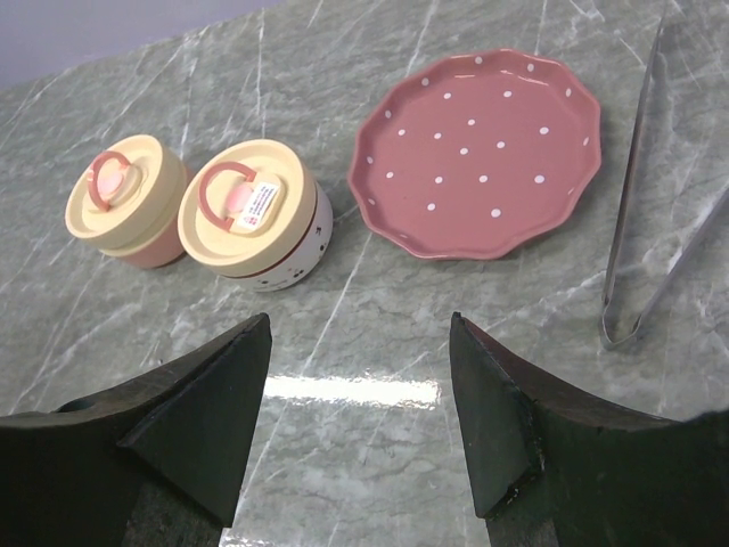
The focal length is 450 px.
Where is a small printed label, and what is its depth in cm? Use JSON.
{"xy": [262, 198], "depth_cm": 34.5}
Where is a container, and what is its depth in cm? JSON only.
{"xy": [254, 221], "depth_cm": 33.9}
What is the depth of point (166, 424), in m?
0.08
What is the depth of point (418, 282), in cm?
34.6
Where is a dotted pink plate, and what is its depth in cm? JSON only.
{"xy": [476, 156], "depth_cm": 36.0}
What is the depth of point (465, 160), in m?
0.36
